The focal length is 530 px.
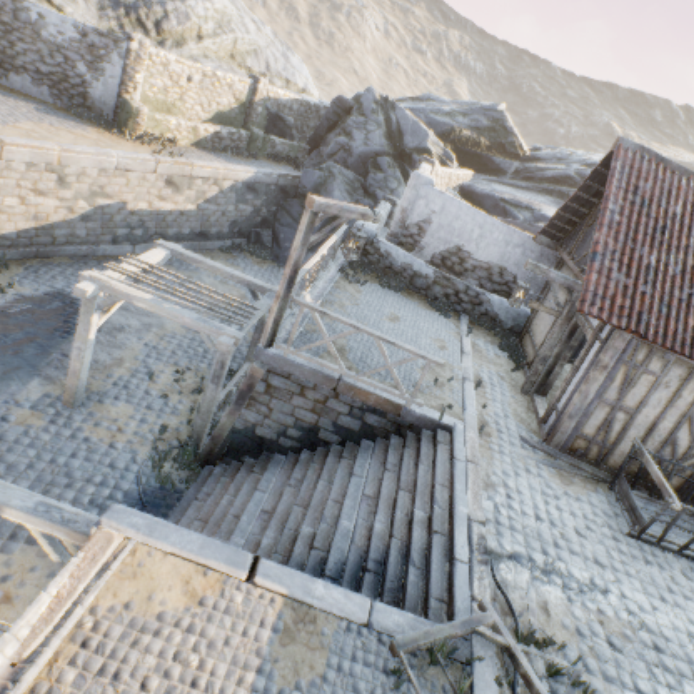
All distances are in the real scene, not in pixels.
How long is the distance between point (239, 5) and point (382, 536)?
35329 millimetres

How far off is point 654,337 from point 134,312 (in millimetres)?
13643

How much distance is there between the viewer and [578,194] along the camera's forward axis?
12338 mm

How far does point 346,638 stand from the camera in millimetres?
5816

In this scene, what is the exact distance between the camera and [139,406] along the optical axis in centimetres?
1287

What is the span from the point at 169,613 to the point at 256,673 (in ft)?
3.31

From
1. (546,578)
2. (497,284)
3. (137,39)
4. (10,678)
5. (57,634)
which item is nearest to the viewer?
(10,678)

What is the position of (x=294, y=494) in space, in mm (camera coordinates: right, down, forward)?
(-874, 2629, 9939)

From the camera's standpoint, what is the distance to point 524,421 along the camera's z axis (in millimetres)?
11365

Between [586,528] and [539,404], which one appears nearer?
[586,528]

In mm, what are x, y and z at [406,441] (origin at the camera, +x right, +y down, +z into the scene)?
(1186, 1770, 10202)

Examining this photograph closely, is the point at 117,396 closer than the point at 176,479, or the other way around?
the point at 176,479

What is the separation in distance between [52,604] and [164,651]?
3.52ft

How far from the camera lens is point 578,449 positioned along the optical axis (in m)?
10.5

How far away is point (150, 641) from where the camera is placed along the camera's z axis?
206 inches

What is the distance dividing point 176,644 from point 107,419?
7.85 meters

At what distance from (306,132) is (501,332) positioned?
706 inches

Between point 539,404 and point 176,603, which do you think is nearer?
point 176,603

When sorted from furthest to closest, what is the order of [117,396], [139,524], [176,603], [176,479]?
[117,396]
[176,479]
[139,524]
[176,603]

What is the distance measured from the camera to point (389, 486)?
922 cm

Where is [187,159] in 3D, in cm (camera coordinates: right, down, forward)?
(-554, -674, 1946)

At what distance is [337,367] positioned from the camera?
10.2 metres

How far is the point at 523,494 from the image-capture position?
901 cm
